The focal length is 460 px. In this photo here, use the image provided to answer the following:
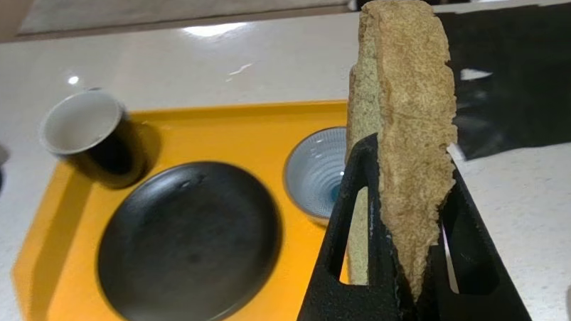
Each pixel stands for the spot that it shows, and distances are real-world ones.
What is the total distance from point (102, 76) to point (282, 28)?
0.278 metres

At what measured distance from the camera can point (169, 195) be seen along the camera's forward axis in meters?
0.567

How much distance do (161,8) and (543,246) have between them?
2109mm

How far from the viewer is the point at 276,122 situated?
0.611m

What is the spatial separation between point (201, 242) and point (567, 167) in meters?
0.429

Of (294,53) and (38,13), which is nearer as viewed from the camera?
(294,53)

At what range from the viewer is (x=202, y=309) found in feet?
1.576

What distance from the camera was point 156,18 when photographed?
2.181 m

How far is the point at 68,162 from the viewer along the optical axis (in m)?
0.549

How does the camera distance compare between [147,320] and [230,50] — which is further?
[230,50]

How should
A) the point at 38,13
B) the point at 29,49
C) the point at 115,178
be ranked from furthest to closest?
the point at 38,13 → the point at 29,49 → the point at 115,178

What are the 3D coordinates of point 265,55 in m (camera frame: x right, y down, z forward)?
(-0.025, -0.154, 0.692)

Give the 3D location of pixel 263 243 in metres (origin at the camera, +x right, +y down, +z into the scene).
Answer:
(-0.021, 0.090, 0.505)

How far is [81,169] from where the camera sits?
560mm

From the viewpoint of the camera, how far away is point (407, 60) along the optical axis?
10.5cm

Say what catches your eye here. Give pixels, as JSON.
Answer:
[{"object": "bread", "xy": [411, 116]}]

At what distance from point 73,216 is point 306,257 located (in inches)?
11.25

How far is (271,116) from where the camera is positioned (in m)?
0.613
